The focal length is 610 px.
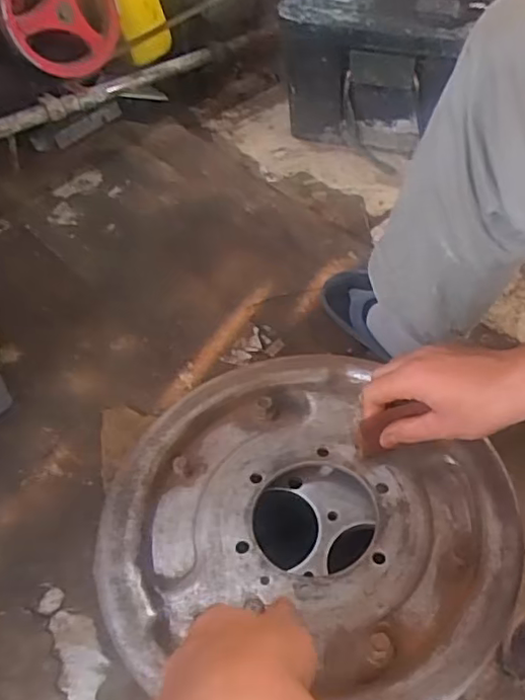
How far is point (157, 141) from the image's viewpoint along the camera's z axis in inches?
47.22

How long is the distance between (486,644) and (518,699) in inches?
11.59

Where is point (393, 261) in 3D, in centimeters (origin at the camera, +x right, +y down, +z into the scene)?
(15.0, -9.7, 67.0)

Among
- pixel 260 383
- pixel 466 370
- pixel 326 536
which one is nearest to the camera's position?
pixel 466 370

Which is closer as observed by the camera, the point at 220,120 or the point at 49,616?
the point at 49,616

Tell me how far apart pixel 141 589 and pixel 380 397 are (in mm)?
210

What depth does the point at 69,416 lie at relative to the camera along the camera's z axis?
85.5 centimetres

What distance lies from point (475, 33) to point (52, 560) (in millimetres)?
685

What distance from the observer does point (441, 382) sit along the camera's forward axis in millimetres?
404

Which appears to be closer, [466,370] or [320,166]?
[466,370]

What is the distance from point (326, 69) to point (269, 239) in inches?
13.22

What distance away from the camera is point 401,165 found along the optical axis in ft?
3.791

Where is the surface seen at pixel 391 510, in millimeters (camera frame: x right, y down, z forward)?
(100, 122, 443)

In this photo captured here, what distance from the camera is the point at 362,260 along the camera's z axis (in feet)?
3.145

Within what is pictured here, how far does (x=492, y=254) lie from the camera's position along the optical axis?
21.25 inches

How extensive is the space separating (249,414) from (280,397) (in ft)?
0.097

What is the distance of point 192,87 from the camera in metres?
1.304

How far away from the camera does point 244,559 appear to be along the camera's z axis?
1.408 feet

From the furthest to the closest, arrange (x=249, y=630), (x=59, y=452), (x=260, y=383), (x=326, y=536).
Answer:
(x=59, y=452) → (x=260, y=383) → (x=326, y=536) → (x=249, y=630)

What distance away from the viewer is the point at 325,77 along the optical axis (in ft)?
3.636

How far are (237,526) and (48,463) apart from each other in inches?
17.51

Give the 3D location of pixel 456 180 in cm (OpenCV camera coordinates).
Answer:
(17.3, -14.7, 52.1)
